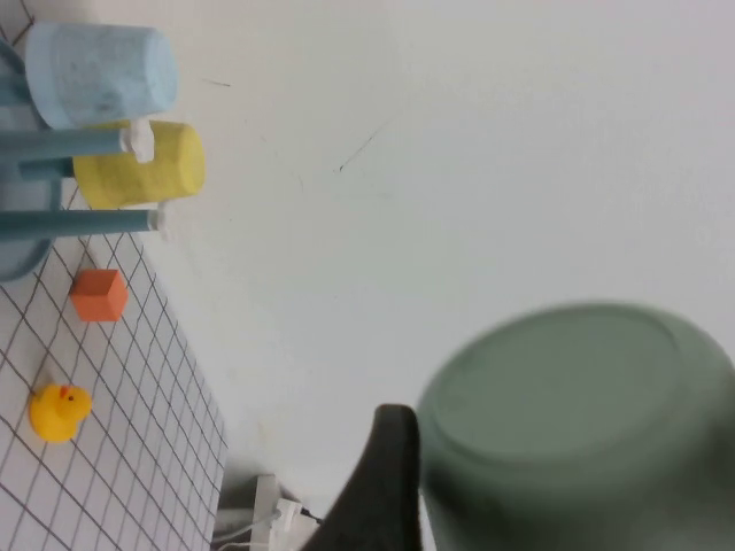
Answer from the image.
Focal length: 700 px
Which is more close to camera, the yellow duck @ (57, 411) or point (408, 313)? Reply in plain English. For the yellow duck @ (57, 411) versus point (408, 313), closer to the camera is the yellow duck @ (57, 411).
Can you tell how far the orange cube @ (99, 294) is from the camera? No need to be exact. Reply in plain English. Relative to the camera, the orange cube @ (99, 294) sits at a depth of 636 mm.
What's the camera's distance to point (454, 138)? No need to be exact. Reply in plain English. Point (454, 138) appears at a camera distance of 695 mm.
From the camera, how far is point (649, 232)? No need to be exact. Reply in plain English. Point (649, 232) is at a depth of 757 mm.
Checking: how far is point (285, 371) from my camera right now? No need to be exact. Reply in plain English. From where the picture was taken, point (285, 371) is about 956 mm away.
Which has the larger depth value, point (210, 338) or point (554, 153)? Reply in plain English. Of the two, point (210, 338) and point (554, 153), the farther is point (210, 338).
What's the distance from my viewpoint to point (322, 382)? No need to be exact. Reply in plain English. The estimated depth of point (322, 382) from the camera is 966 mm.
